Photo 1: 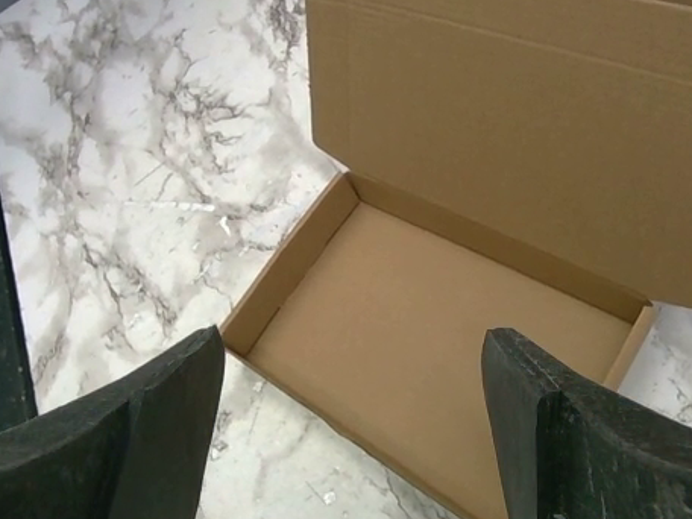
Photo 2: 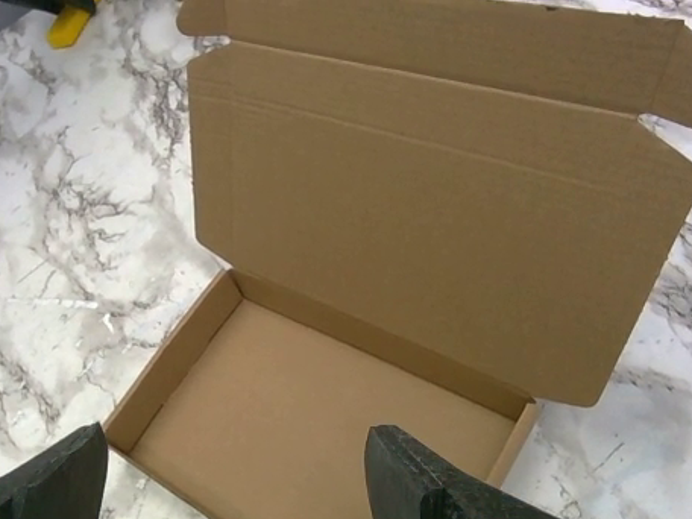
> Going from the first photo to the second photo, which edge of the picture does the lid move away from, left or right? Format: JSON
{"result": "right"}
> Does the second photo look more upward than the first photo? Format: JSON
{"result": "yes"}
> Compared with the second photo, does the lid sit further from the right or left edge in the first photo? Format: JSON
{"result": "left"}
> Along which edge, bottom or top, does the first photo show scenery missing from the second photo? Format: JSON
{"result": "bottom"}
